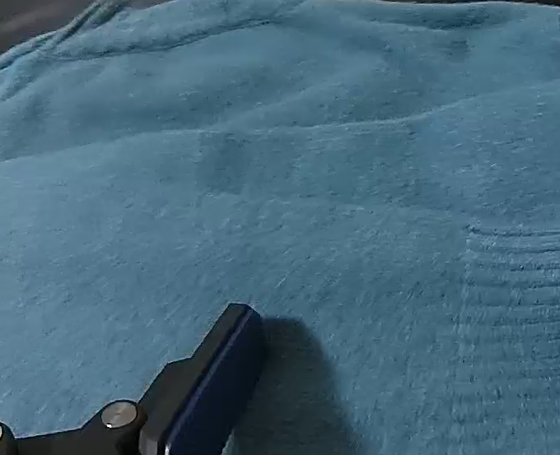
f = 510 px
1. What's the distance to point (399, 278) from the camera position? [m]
0.113 m
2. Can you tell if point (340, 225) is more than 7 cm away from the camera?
yes
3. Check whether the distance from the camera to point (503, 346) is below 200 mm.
yes
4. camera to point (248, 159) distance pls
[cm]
14.8 cm
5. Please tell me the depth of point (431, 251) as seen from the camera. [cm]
11.3 cm
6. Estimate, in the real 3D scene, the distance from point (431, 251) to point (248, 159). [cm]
6.1 cm
